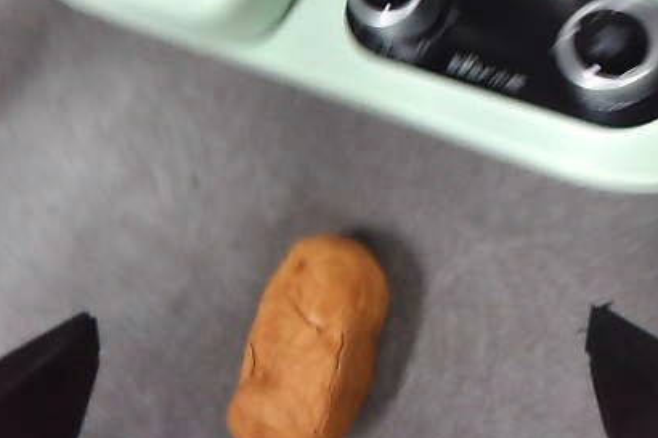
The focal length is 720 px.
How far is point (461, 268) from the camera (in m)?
0.317
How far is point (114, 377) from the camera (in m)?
0.371
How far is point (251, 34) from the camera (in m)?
0.314
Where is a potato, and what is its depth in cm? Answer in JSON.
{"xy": [312, 345], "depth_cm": 28.3}
